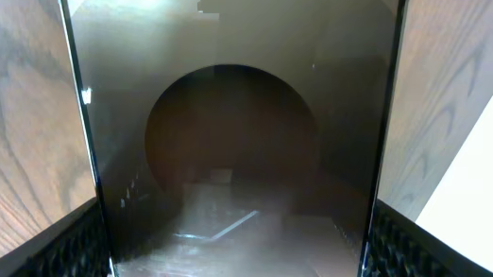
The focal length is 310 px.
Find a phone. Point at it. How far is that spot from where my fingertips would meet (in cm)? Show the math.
Where the fingertips would meet: at (240, 216), depth ~ 9.5 cm
Phone: at (233, 31), depth ~ 7.0 cm
Forward = object depth - fingertip depth = 7.0 - 9.5 = -2.5 cm
Right of the fingertips ~ -0.1 cm
Down from the fingertips ~ -5.1 cm
Total distance = sqrt(forward**2 + right**2 + down**2) = sqrt((-2.5)**2 + (-0.1)**2 + (-5.1)**2) = 5.7 cm
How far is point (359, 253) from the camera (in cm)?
8.6
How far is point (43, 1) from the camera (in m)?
0.177
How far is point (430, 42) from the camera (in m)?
0.334
